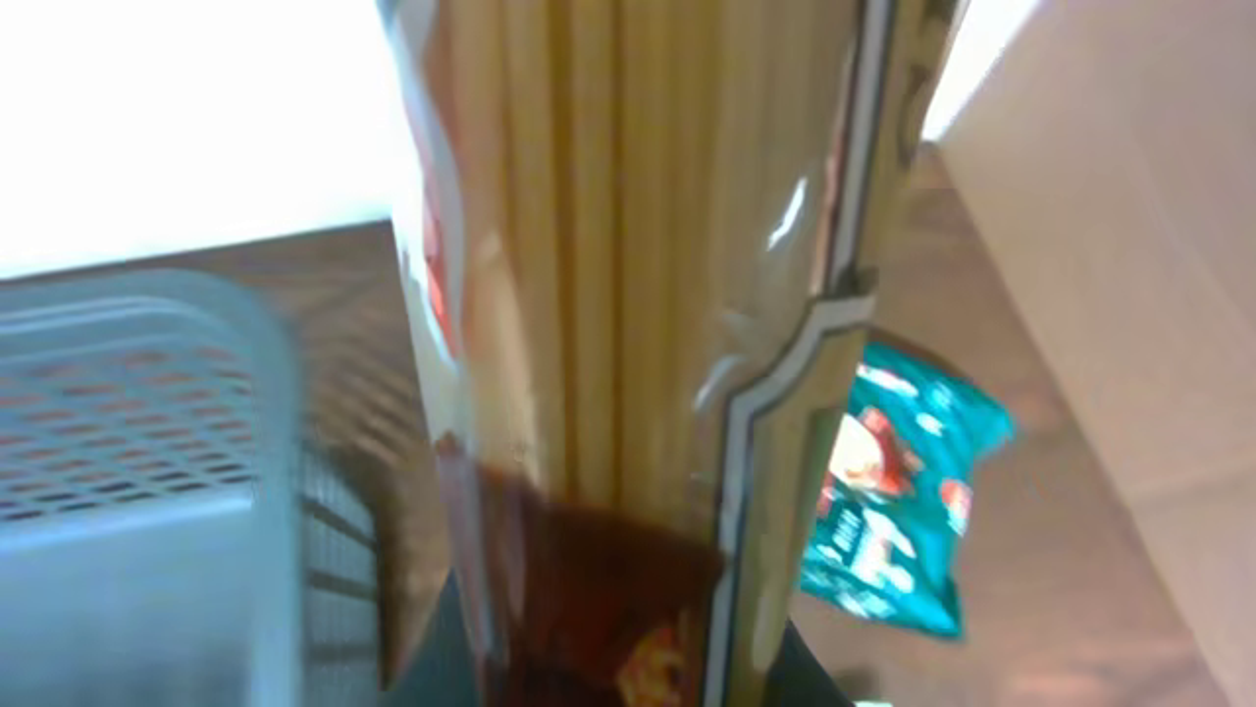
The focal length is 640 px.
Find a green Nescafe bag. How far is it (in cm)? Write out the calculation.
Location: (923, 423)
Endpoints: (876, 618), (941, 371)
Size in pixels = sqrt((941 - 876)^2 + (618 - 371)^2) = 255 px
Physical size ≈ 19.8 cm
Depth = focal length * physical size / size in pixels = 640 * 19.8 / 255 = 49.7 cm
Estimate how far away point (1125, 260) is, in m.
0.507
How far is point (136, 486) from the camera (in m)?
0.453
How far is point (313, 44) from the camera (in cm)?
44.4
